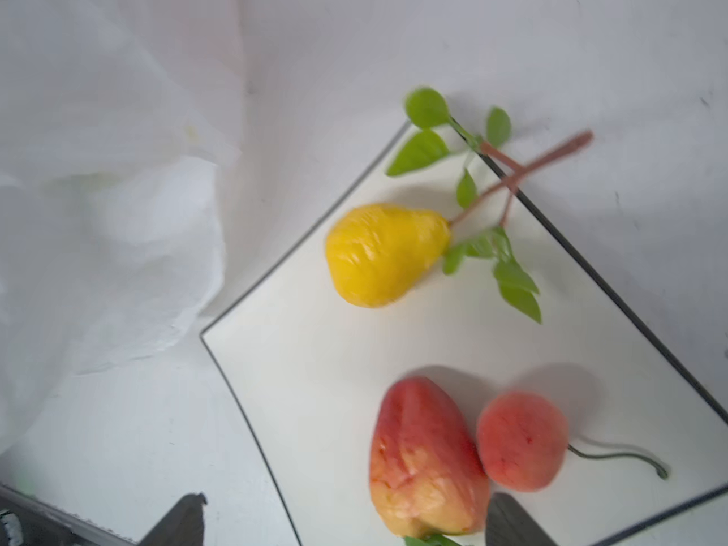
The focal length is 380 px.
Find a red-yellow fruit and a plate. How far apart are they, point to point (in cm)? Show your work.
Red-yellow fruit: pixel (427, 478), depth ≈ 16.6 cm
Plate: pixel (310, 356), depth ≈ 24.7 cm
Offset across the image ≈ 6.2 cm
Depth offset = 24.7 - 16.6 = 8.1 cm
Total distance = √(offset across the image² + depth offset²) = √(6.2² + 8.1²) = 10.2 cm
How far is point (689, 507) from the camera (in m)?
0.154
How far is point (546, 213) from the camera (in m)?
0.191
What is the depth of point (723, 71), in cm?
16.6
